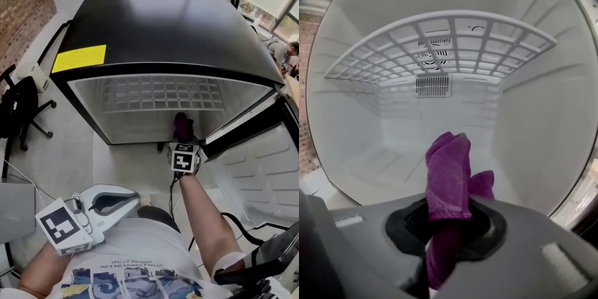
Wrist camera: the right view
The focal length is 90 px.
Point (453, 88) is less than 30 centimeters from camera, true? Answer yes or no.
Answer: yes
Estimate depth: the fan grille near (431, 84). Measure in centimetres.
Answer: Roughly 20.4 centimeters from the viewpoint.
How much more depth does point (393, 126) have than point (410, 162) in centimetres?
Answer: Depth difference is 5.9 centimeters.
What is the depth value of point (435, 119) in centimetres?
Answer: Close to 23.6 centimeters.
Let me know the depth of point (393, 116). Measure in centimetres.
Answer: 24.5 centimeters or so.
